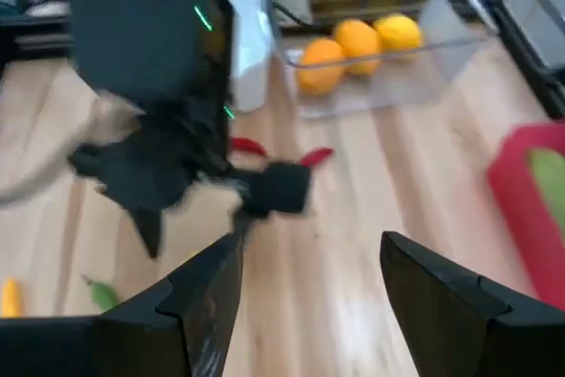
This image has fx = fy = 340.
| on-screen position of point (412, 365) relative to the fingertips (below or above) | Below. |
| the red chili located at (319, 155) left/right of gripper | Right. |
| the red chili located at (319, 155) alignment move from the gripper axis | Right: 4 centimetres / down: 5 centimetres. |
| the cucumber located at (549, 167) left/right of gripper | Right. |
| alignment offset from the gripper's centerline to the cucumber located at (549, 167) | Right: 27 centimetres / down: 4 centimetres. |
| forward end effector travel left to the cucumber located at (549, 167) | 24 centimetres. |
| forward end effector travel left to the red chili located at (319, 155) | 29 centimetres. |
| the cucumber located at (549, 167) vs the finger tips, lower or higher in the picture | Higher. |
